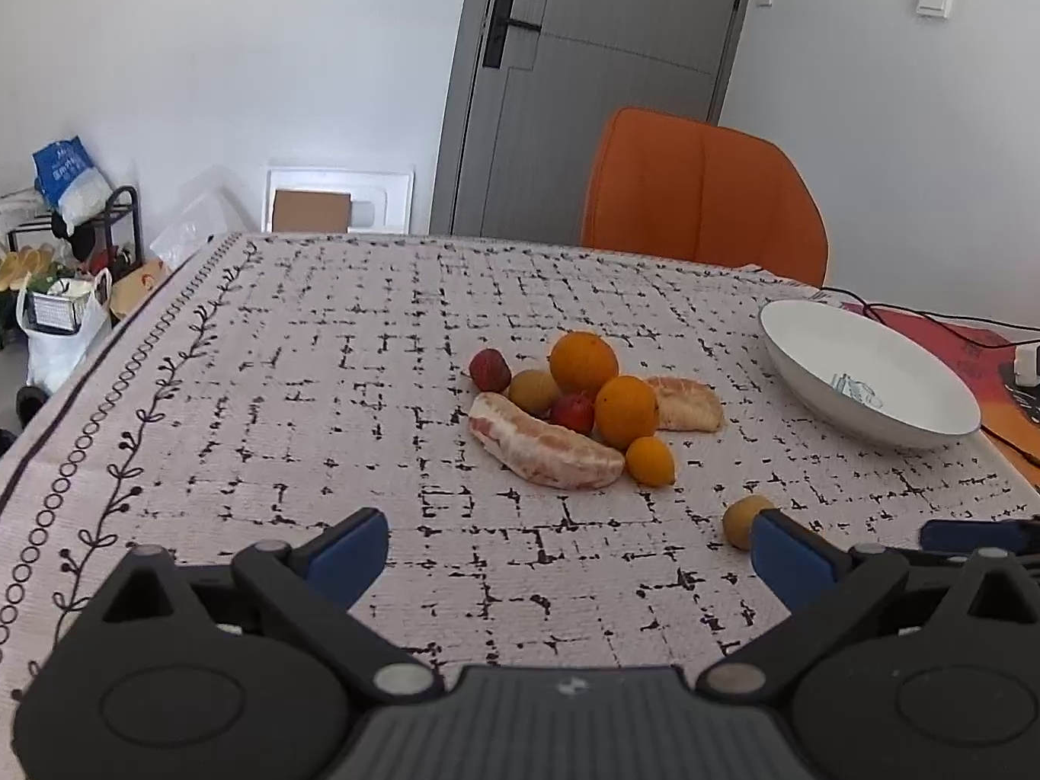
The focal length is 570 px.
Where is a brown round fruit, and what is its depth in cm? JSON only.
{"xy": [533, 391], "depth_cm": 31.3}
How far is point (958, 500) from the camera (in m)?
0.327
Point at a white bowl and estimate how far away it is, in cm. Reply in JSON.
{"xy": [871, 378], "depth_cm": 45.1}
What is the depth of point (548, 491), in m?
0.270
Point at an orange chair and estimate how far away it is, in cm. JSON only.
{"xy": [703, 195], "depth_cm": 90.3}
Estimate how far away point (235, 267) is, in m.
0.407
